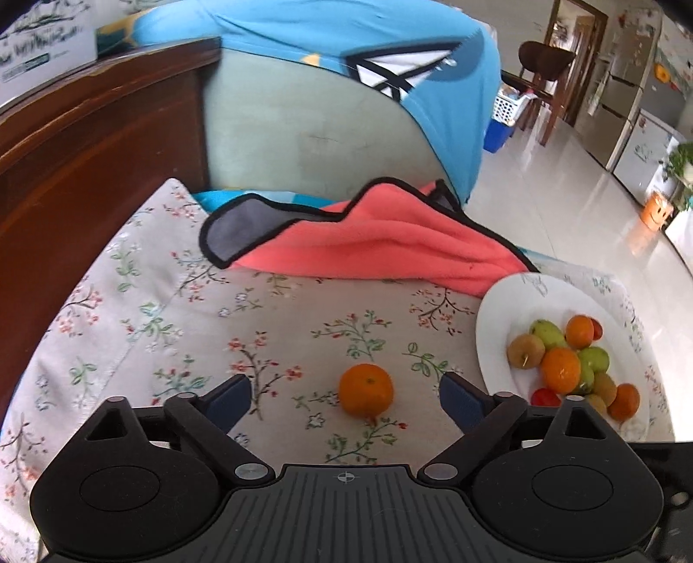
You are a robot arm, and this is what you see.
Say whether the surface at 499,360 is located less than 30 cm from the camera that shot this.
yes
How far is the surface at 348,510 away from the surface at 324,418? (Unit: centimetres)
about 14.3 cm
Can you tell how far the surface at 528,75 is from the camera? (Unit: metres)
about 2.026 m
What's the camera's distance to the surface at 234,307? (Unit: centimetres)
about 23.4 cm
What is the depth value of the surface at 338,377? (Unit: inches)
about 8.1 in
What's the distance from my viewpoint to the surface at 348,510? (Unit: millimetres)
about 48 mm
